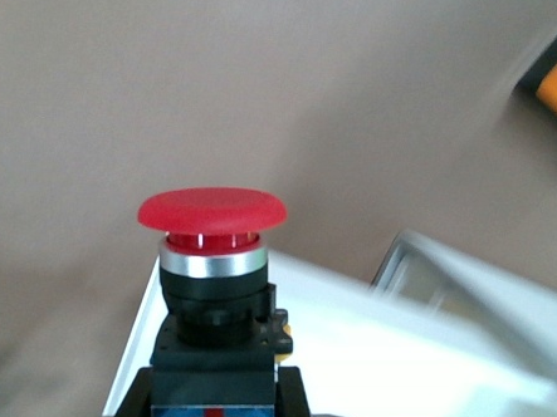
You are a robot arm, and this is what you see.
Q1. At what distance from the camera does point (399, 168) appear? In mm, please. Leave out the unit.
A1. 389

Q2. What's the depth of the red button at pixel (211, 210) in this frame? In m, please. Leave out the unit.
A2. 0.126

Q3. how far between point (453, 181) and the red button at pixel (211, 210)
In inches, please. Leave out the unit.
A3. 12.2

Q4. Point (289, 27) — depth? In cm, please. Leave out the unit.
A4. 35.8

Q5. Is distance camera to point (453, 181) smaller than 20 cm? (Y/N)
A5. N

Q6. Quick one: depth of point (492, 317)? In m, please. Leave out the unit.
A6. 0.272

